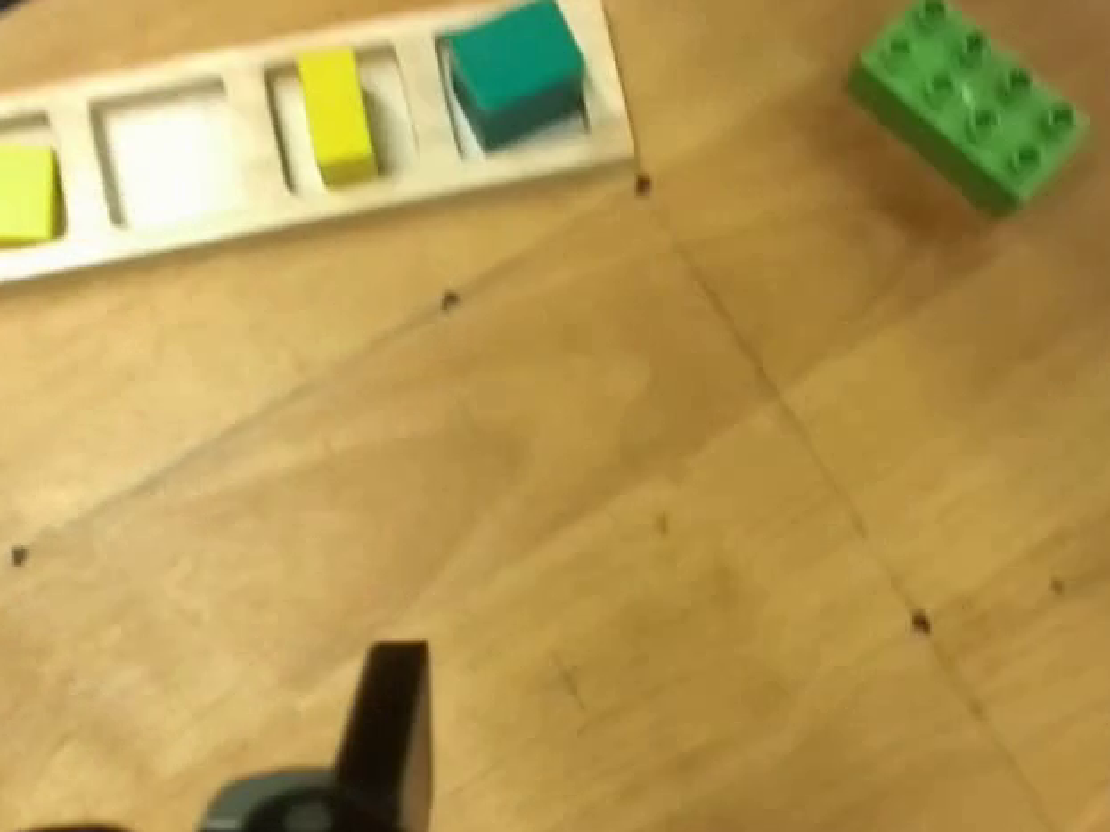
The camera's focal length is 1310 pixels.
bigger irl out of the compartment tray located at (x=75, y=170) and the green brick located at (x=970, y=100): the compartment tray
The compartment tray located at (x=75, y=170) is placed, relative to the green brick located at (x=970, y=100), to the left in this shot.
